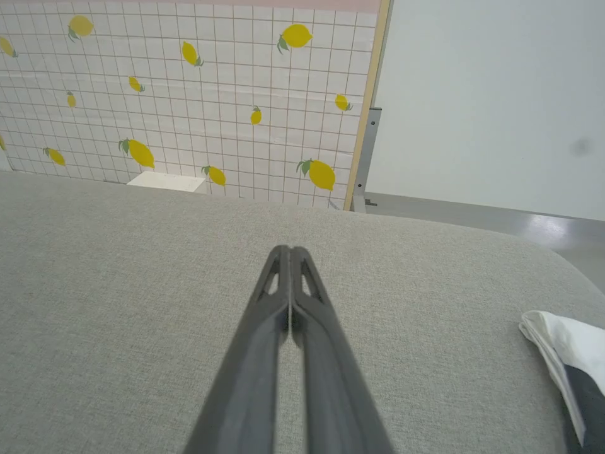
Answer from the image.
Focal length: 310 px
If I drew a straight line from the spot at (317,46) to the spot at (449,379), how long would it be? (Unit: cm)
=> Roughly 76.9 cm.
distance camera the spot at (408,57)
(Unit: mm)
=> Roughly 902 mm.
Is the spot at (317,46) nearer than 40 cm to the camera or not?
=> No.
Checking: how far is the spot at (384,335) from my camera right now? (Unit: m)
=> Roughly 0.273 m.
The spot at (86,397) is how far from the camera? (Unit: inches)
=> Roughly 8.0 in.
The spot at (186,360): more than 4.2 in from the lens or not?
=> Yes.
